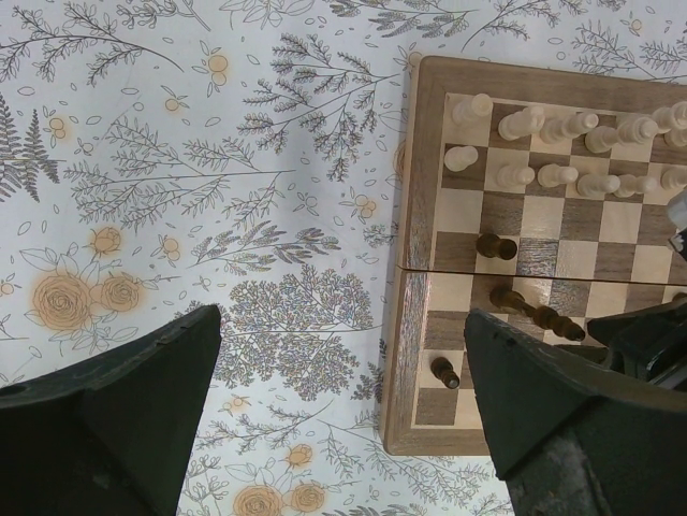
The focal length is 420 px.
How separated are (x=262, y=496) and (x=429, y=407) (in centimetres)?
15.7

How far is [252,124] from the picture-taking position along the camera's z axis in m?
0.295

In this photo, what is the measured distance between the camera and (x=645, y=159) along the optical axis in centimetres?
29.9

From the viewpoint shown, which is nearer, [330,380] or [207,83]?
[207,83]

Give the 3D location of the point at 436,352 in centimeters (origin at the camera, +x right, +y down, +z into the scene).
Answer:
(6.7, 6.6, 30.6)

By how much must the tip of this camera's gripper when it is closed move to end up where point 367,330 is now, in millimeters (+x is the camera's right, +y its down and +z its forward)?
(19, 34, 177)

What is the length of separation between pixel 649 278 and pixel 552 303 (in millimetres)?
79

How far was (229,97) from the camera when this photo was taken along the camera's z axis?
0.953 ft

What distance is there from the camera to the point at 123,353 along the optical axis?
0.097 meters

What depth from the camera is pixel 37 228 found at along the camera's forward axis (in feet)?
0.957

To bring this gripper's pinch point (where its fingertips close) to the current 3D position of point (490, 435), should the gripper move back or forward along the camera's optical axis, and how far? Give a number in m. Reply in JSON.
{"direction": "back", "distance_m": 0.028}

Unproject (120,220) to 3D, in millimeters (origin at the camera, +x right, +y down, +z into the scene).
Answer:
(-160, -29, 296)

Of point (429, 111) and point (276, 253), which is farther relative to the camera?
point (276, 253)

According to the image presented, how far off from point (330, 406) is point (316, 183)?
17.5 centimetres

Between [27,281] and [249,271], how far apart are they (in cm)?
15.8

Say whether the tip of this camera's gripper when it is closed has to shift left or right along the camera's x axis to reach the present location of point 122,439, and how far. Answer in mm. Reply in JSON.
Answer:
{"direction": "left", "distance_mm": 44}

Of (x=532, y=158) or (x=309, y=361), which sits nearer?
(x=532, y=158)

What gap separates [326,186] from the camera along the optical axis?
0.306 metres

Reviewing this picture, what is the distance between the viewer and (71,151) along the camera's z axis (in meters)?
0.286

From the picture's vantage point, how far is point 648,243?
30.9 centimetres

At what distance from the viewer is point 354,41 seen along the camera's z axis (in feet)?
0.960

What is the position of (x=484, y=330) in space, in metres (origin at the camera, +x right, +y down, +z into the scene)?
(0.042, 0.021, 0.127)

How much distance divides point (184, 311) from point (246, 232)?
75 millimetres

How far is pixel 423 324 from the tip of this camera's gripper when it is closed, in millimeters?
165

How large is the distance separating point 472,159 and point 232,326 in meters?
0.207
